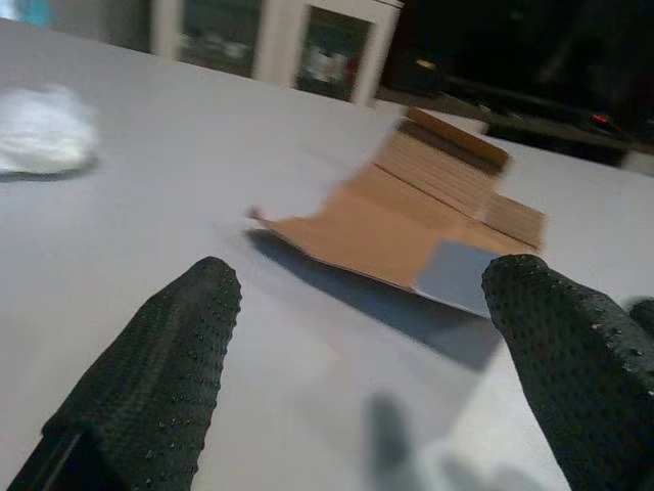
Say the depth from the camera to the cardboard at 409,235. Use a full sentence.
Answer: The range from the camera to the cardboard at 409,235 is 25.5 cm.
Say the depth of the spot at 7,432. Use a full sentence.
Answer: The range from the camera to the spot at 7,432 is 11.5 cm.
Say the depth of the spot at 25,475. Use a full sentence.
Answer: The range from the camera to the spot at 25,475 is 5.2 cm.
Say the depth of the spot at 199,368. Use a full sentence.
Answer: The range from the camera to the spot at 199,368 is 7.5 cm.
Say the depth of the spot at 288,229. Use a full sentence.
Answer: The range from the camera to the spot at 288,229 is 22.2 cm.
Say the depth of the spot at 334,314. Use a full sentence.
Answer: The range from the camera to the spot at 334,314 is 19.6 cm.
